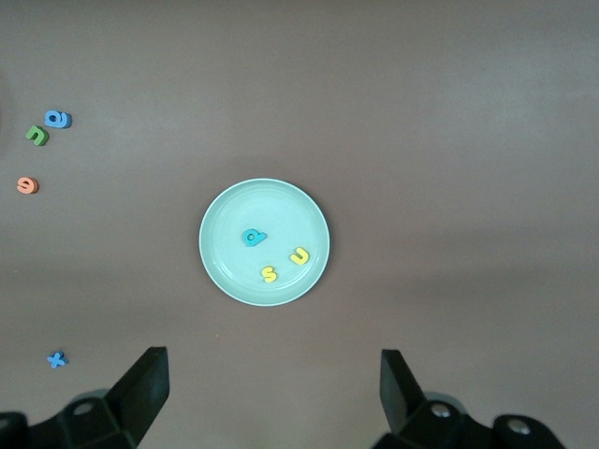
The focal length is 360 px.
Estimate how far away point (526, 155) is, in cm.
54.7
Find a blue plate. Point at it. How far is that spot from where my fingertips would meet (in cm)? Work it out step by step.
Where the fingertips would meet: at (278, 357), depth ≈ 16.4 cm
Blue plate: at (265, 242), depth ≈ 57.0 cm
Ahead = object depth − fingertip depth = 57.0 − 16.4 = 40.6 cm
Right of the fingertips ≈ -4.7 cm
Down from the fingertips ≈ -3.3 cm
Distance = √(ahead² + right² + down²) = √(40.6² + (-4.7)² + (-3.3)²) = 41.0 cm
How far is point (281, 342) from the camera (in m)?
0.606
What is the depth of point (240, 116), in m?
0.545
